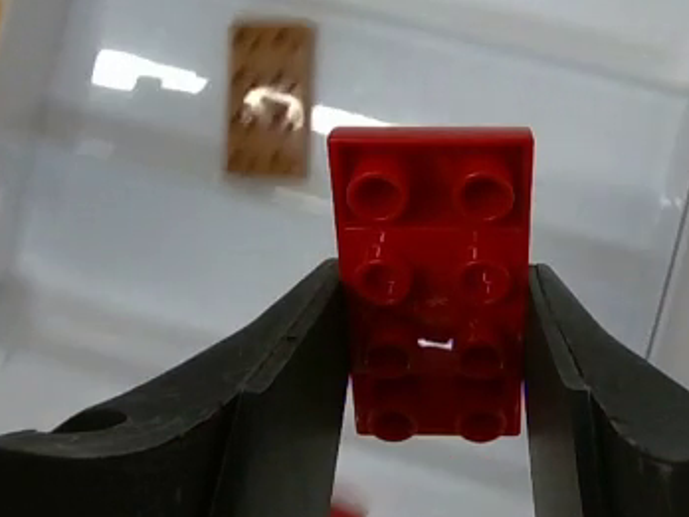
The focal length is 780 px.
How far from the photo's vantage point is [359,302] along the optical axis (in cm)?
13.6

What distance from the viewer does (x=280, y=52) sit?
310 millimetres

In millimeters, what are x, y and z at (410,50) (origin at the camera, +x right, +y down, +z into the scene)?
(27, -84, 308)

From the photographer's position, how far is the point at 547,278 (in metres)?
0.130

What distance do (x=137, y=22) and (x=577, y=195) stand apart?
0.638 feet

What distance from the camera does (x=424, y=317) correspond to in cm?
13.6

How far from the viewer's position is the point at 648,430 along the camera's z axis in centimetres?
7.1

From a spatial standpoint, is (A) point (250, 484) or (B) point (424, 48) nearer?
(A) point (250, 484)

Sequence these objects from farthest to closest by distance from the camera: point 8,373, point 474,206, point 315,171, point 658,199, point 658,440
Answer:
point 8,373 > point 315,171 > point 658,199 > point 474,206 > point 658,440

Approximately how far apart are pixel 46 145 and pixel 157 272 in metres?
0.070

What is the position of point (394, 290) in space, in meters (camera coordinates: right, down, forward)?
(0.009, 0.005, 0.132)

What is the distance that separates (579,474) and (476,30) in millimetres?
259

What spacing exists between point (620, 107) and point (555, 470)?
0.238 metres

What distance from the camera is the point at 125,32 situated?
1.087 ft

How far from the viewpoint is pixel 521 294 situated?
132 mm

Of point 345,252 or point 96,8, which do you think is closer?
point 345,252

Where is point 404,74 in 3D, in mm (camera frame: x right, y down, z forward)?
(24, -74, 310)

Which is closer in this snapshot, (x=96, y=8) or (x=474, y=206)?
(x=474, y=206)

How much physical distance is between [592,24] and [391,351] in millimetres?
209

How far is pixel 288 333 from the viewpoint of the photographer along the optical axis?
4.26 inches

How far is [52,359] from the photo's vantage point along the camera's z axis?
0.358m

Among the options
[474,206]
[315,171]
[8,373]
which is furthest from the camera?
[8,373]

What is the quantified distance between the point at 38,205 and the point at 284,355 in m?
0.276
